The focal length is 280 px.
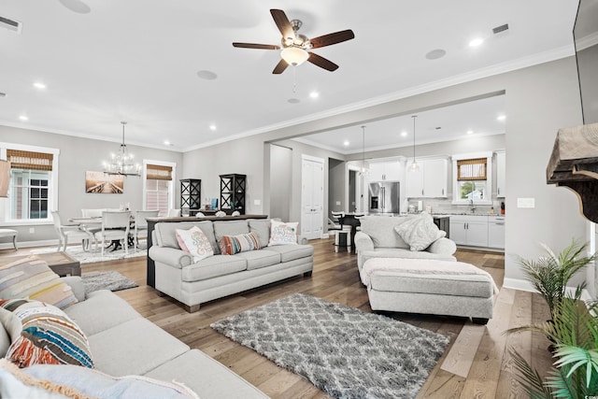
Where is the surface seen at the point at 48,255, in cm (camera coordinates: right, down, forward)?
(-253, 57, 279)

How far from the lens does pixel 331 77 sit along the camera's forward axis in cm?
396

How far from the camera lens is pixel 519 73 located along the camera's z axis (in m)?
3.51

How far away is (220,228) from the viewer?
3.79m

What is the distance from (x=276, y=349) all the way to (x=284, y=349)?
0.06 meters

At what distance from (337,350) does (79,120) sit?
7.04 metres

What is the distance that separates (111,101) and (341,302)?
203 inches

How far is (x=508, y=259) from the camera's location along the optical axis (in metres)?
3.60

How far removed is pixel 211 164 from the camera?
8273 mm

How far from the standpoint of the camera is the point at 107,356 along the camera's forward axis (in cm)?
122

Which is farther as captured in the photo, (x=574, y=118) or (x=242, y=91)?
(x=242, y=91)

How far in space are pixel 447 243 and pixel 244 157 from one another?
517cm

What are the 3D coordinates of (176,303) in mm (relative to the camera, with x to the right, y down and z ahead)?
(-1376, 1162, 3100)

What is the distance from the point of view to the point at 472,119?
5.68 meters

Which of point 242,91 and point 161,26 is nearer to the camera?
point 161,26

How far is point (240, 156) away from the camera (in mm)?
7285

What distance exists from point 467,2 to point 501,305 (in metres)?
3.07

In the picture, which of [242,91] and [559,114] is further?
[242,91]

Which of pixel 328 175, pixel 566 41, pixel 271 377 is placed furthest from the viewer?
pixel 328 175

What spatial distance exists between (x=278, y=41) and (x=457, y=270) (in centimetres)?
308

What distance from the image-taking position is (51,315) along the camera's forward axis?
3.07ft

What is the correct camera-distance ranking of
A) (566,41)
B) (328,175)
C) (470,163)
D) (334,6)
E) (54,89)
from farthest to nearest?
1. (328,175)
2. (470,163)
3. (54,89)
4. (566,41)
5. (334,6)

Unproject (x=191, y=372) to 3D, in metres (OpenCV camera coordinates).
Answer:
(-0.43, 0.68, 1.09)
